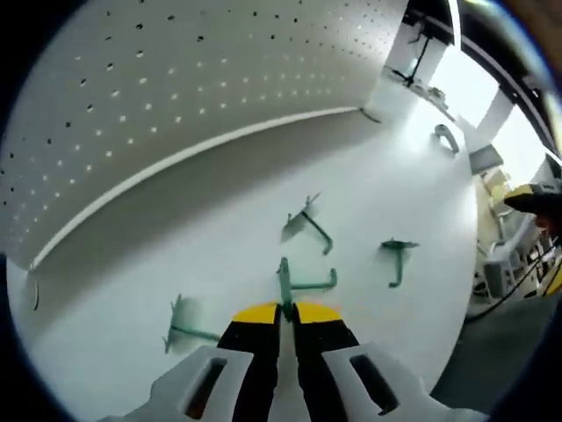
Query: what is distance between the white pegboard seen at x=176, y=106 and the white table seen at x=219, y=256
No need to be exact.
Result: around 142 mm
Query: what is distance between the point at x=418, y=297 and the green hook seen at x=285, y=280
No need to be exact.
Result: around 139 mm
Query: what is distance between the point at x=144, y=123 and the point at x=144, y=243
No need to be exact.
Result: around 108 mm
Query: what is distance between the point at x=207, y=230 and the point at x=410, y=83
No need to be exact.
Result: around 2147 mm
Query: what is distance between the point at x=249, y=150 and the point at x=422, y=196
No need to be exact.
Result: around 253 mm
